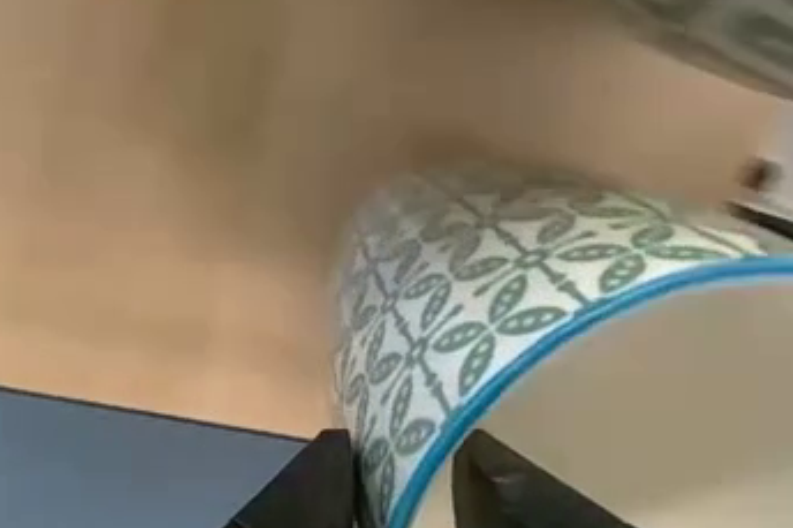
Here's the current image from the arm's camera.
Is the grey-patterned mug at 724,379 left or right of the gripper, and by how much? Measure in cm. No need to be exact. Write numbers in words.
Right: five centimetres
